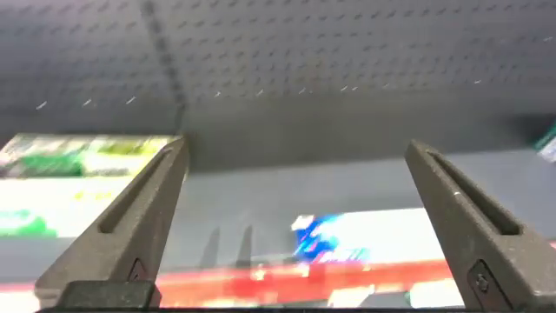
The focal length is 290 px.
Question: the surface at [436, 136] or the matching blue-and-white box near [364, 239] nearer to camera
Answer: the matching blue-and-white box near [364, 239]

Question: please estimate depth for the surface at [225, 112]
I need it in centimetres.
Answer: 49.0 cm

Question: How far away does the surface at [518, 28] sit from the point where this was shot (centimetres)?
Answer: 45.8 cm

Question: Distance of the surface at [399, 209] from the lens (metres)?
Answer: 0.343 m

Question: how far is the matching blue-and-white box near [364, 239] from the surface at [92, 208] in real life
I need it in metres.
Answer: 0.292 m

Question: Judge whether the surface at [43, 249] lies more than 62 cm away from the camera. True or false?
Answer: false

